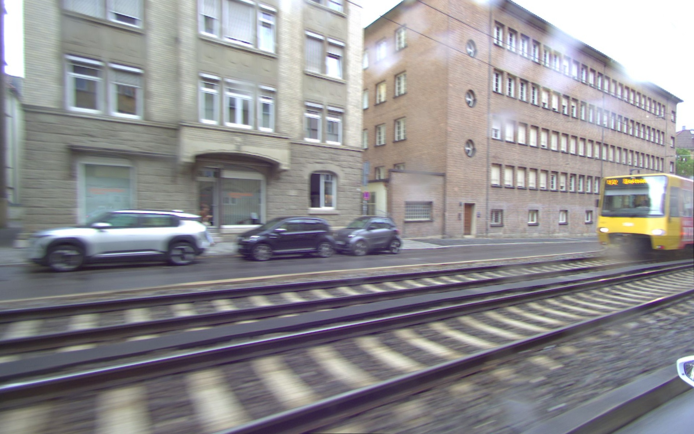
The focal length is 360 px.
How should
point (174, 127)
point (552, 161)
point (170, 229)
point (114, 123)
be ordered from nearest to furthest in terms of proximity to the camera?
point (170, 229)
point (114, 123)
point (174, 127)
point (552, 161)

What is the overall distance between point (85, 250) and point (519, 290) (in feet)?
34.5

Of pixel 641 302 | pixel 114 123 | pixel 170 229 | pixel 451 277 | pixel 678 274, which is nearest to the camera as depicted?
pixel 641 302

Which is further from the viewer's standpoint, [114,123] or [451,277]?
[114,123]

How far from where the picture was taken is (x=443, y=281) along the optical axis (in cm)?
885

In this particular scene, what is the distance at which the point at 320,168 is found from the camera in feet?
60.2

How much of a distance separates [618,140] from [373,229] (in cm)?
3930

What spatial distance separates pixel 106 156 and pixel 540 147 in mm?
30740

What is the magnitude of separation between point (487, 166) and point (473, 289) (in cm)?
2122

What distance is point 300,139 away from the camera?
693 inches

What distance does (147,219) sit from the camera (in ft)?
32.5

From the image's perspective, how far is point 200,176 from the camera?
15.7 metres

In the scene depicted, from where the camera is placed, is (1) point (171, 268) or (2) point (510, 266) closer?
(1) point (171, 268)

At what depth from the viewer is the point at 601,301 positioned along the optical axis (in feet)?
23.2

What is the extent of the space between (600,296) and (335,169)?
13554mm

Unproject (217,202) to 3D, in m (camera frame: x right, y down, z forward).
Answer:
(-5.83, -0.73, 15.68)

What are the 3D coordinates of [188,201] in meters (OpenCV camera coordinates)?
(-6.74, -0.71, 14.88)

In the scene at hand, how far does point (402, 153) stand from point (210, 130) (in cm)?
1570

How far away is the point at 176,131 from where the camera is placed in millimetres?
14488

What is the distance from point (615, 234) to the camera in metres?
15.1

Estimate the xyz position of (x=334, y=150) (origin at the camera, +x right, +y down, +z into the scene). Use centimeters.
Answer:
(-81, -350, 1878)

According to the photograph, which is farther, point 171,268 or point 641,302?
point 171,268

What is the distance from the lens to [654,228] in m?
14.7
